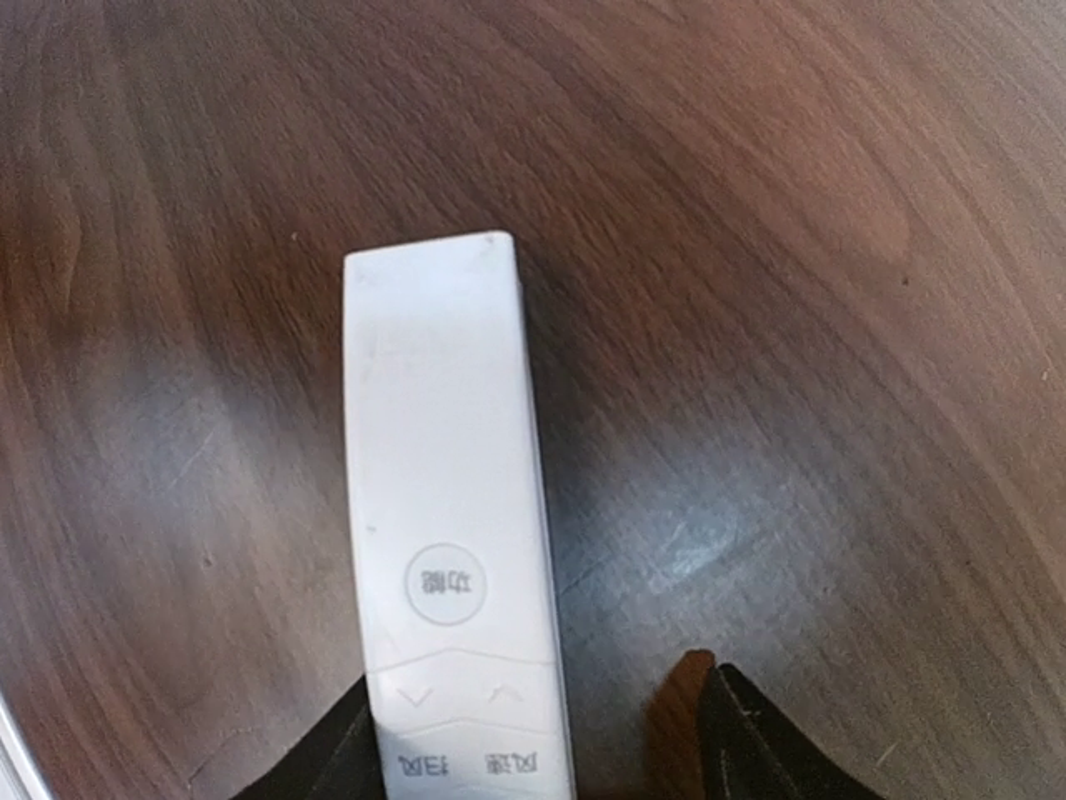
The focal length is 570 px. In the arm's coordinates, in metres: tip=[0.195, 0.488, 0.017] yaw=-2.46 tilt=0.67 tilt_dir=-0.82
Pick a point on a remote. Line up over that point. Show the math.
Remote: at (445, 492)
Spot straight below the gripper: (549, 698)
Gap right in the picture ~ -0.013 m
Gap up in the picture ~ 0.036 m
Picture right, in the arm's axes = (cos(yaw), sin(yaw)) = (cos(-2.46), sin(-2.46)) = (-0.777, -0.630)
Picture up, in the arm's axes = (-sin(yaw), cos(yaw)) = (0.630, -0.777)
Move = gap right * picture right + gap up * picture up = -0.013 * (-0.777, -0.630) + 0.036 * (0.630, -0.777) = (0.033, -0.020) m
Target = tip + move = (0.195, 0.488) + (0.033, -0.020) = (0.228, 0.468) m
Length of the move = sqrt(0.033**2 + (-0.020)**2) = 0.039 m
Lined up to begin with (within 0.02 m)? 0.039 >= 0.02, so no
